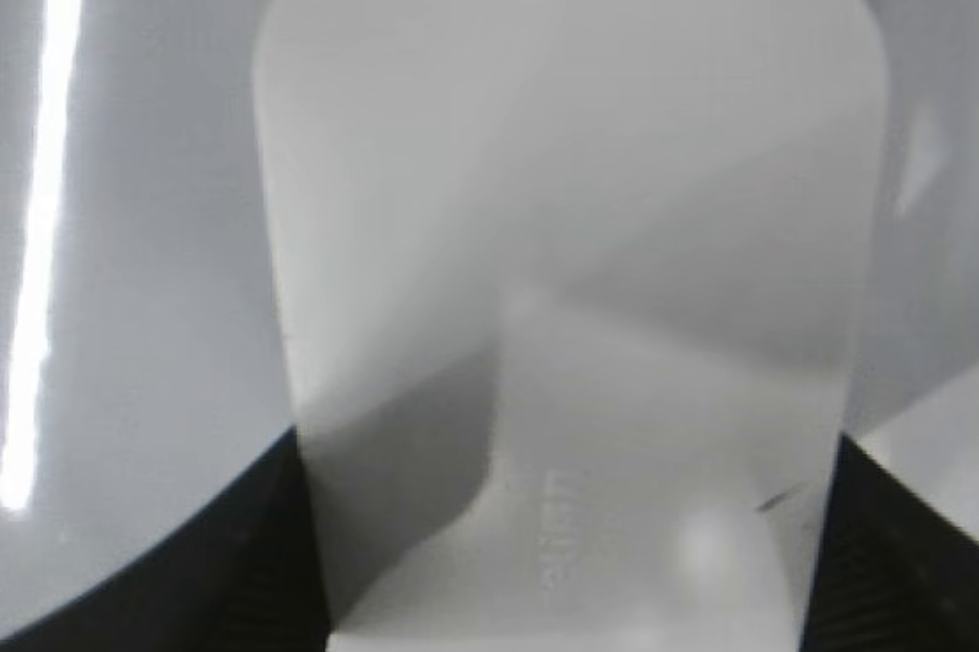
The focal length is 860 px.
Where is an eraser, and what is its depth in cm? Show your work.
Pixel: (566, 253)
Edges: (283, 336), (849, 336)
Span in pixels = 849 − 283 = 566 px
Actual span ≈ 6.4 cm
Distance from the camera = focal length × actual span / span in pixels = 860 × 6.4 / 566 = 9.7 cm
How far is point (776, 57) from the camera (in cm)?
8.6
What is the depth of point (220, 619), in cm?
7.6
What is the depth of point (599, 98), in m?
0.09
